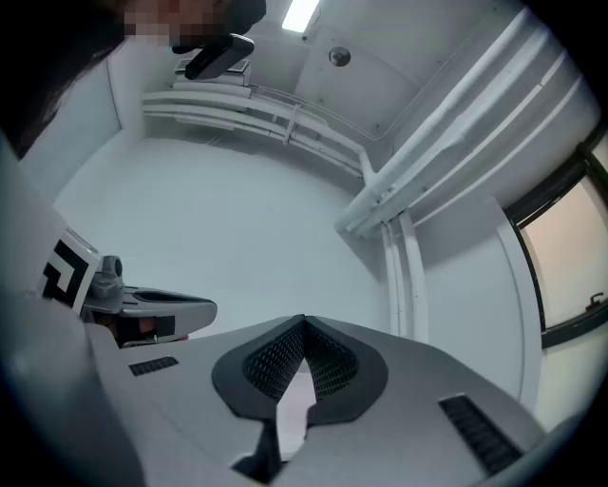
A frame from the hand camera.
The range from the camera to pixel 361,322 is 1.021 m.
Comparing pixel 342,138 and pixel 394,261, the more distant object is pixel 342,138.
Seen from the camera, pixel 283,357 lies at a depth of 0.080 m.
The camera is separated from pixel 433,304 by 0.722 m.
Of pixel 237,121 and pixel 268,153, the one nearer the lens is pixel 237,121.
